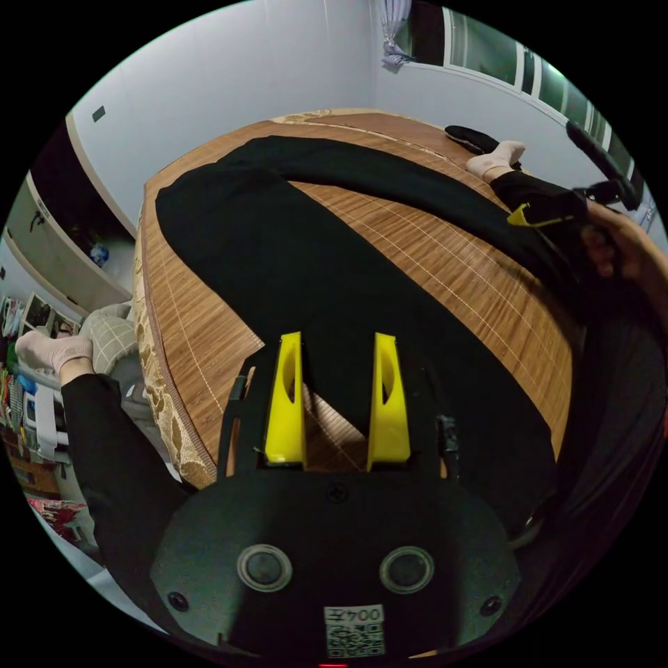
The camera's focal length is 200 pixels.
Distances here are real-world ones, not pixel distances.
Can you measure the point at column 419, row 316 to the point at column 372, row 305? Roughly 5.6 cm.
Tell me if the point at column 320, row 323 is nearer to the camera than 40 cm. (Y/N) Y.
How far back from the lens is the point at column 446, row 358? Roughly 19.6 cm.
